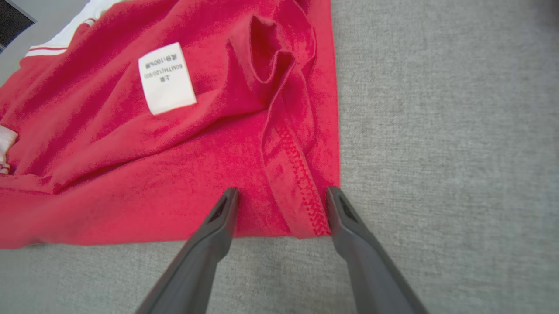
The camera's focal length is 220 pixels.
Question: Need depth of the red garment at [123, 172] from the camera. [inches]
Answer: 4.9 in

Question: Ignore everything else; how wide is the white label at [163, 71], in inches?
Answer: 1.0 in

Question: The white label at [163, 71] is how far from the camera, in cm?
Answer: 11.3 cm

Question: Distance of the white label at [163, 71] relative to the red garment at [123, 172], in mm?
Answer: 63 mm

